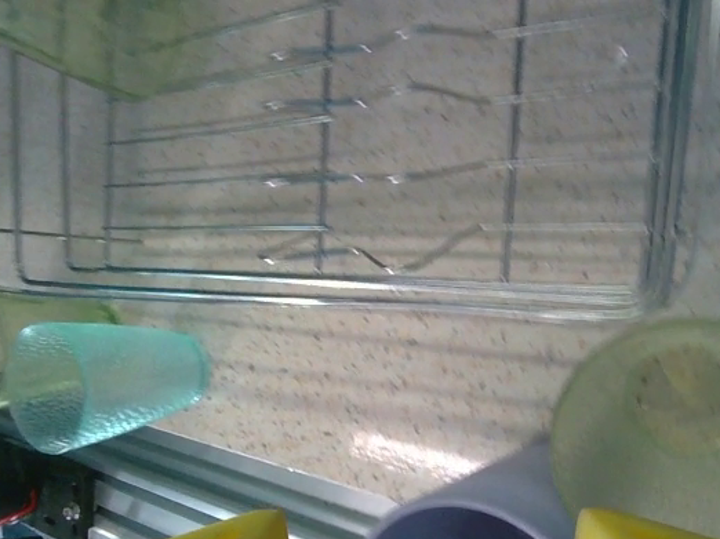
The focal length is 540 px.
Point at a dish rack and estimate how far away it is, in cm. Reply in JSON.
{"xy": [446, 157], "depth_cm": 29.7}
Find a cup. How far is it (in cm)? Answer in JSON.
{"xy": [84, 385], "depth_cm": 29.2}
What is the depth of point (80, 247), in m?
0.44
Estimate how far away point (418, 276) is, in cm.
31.0
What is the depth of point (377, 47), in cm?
31.1
